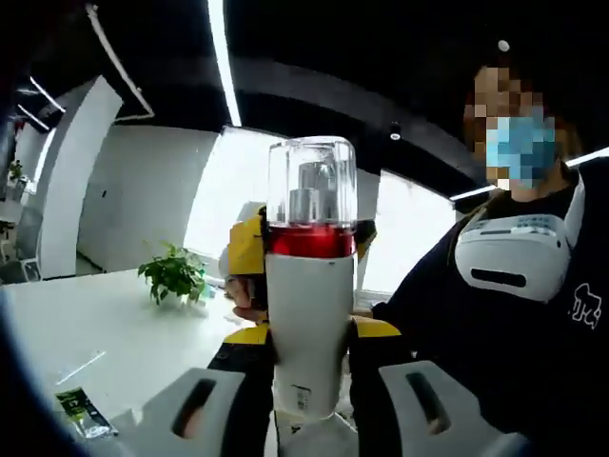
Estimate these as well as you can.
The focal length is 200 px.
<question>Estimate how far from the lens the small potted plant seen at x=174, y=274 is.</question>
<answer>I'd say 32.6 in.</answer>
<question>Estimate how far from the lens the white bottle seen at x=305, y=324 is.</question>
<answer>I'd say 3.1 in.</answer>
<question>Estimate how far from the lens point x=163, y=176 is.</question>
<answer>I'd say 85.7 in.</answer>
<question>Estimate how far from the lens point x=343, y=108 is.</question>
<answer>I'd say 76.1 in.</answer>
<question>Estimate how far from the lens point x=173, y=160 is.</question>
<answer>I'd say 87.8 in.</answer>
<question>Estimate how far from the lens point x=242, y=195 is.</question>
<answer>I'd say 96.2 in.</answer>
